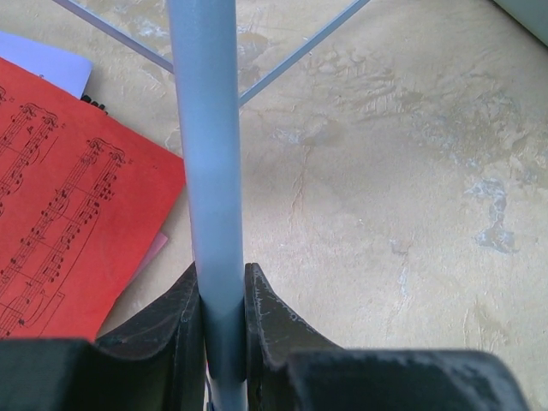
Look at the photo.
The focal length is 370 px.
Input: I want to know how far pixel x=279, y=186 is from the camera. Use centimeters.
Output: 27 cm.
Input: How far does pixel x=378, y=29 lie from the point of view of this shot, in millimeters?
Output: 304 mm.
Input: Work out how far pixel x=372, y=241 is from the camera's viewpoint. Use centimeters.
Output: 27 cm.
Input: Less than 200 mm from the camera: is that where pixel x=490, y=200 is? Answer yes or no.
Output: No.
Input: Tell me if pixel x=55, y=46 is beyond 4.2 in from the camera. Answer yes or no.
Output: Yes.
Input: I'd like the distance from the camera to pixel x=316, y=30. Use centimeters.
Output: 30 cm.
